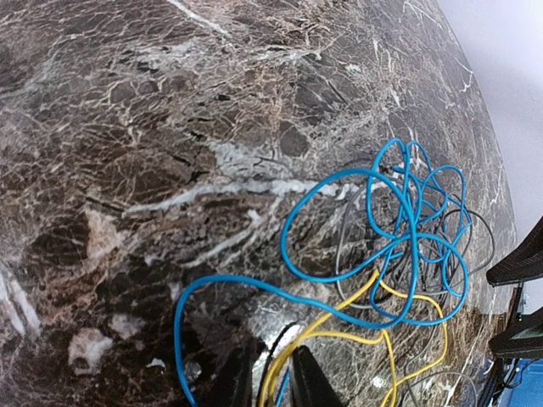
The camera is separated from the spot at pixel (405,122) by 18.6 centimetres.
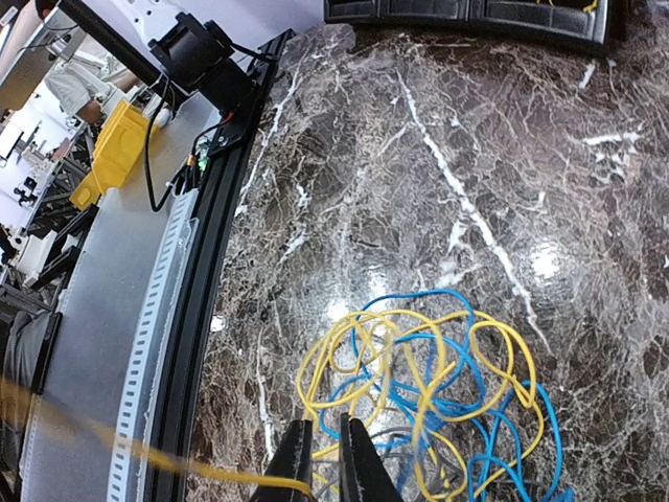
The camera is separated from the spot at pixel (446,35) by 30.0 centimetres.
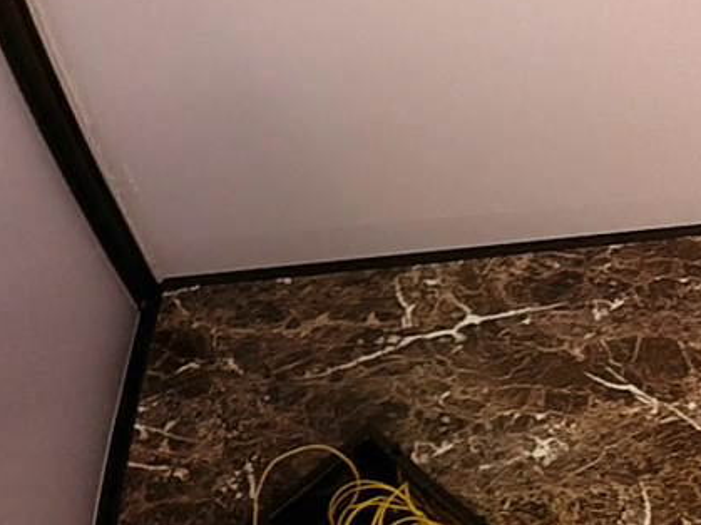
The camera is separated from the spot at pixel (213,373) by 58.2 centimetres.
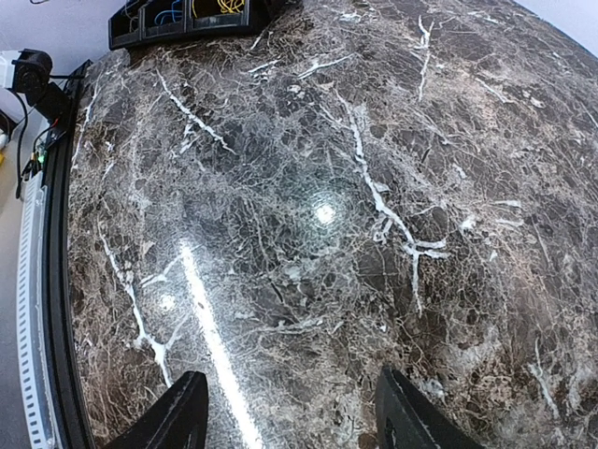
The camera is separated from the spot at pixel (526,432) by 14.0 centimetres.
